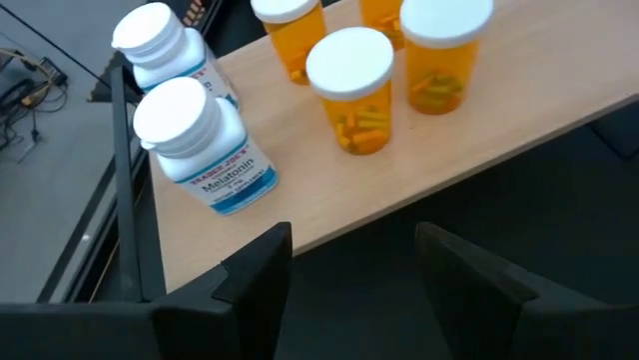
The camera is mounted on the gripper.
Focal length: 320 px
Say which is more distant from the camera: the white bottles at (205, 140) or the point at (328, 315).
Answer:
The point at (328, 315).
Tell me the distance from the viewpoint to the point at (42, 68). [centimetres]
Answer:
About 215.3 centimetres.
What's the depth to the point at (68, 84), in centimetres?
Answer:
About 214.0 centimetres.
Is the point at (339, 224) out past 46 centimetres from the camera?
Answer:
No.
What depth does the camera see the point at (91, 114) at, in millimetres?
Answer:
About 1941 millimetres.
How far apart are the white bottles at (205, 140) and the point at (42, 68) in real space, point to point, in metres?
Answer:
About 2.807 metres.
